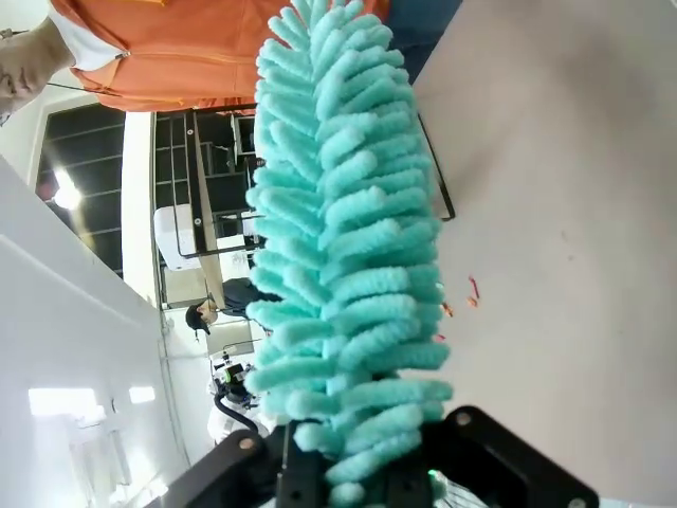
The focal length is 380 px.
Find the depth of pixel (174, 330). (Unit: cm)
around 591.0 cm

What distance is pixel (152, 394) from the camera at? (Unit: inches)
around 188.3 in

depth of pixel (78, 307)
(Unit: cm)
around 300.9 cm

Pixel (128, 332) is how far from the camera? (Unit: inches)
around 171.6 in

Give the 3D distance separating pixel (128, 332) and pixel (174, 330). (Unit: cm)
around 157.0 cm

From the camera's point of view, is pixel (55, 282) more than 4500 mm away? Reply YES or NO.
NO

